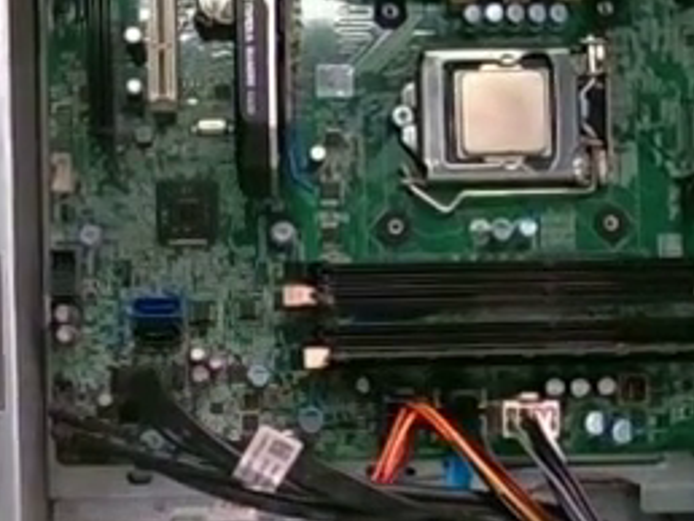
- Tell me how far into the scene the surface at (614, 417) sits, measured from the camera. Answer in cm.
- 37.2cm.
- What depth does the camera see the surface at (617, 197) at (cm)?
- 38.5cm.
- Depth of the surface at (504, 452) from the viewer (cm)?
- 35.7cm.
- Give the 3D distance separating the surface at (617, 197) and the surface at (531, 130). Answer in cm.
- 3.8cm.
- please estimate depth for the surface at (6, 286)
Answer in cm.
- 21.3cm.
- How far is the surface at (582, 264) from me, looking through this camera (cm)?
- 37.4cm.
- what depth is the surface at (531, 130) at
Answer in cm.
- 38.1cm.
